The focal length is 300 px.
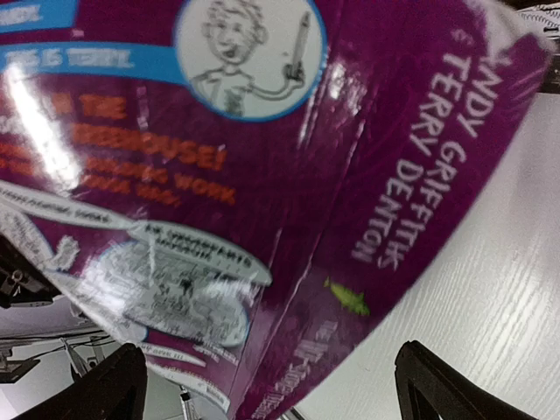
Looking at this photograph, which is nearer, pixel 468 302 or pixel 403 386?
pixel 403 386

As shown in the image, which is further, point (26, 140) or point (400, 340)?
point (400, 340)

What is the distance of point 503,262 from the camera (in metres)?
0.137

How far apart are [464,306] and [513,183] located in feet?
0.271

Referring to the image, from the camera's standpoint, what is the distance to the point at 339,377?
26.3 centimetres

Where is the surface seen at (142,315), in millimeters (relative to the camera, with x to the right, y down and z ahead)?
(-48, 38, 99)

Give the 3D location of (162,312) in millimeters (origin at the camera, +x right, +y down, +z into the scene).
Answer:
(-40, 36, 99)

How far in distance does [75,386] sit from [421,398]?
105 mm

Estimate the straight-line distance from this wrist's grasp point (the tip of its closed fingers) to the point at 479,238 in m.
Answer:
0.137

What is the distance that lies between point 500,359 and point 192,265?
18.8 centimetres

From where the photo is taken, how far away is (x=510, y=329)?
132mm

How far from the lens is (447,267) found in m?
0.170

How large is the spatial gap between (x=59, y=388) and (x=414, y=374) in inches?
52.98

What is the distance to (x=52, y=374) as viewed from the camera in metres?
0.824

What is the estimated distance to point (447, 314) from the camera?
170mm

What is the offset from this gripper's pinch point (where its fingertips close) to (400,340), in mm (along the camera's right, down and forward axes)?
(95, 48, 109)

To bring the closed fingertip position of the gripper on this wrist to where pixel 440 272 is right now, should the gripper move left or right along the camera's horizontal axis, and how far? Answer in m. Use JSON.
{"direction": "right", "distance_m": 0.107}

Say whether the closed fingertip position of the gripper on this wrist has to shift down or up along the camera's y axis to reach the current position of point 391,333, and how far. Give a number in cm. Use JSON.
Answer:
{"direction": "down", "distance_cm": 4.5}

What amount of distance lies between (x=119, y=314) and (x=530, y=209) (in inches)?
7.96

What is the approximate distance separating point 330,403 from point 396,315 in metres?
0.151

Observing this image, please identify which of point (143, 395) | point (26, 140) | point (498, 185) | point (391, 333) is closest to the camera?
point (26, 140)

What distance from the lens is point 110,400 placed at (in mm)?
68

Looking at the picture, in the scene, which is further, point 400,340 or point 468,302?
point 400,340

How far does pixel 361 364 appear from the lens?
23.8 cm

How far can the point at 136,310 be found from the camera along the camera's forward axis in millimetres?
98

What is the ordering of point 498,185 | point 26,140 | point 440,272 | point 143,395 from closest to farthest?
point 26,140, point 143,395, point 498,185, point 440,272

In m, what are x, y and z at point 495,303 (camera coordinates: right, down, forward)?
(0.133, 0.055, 0.141)
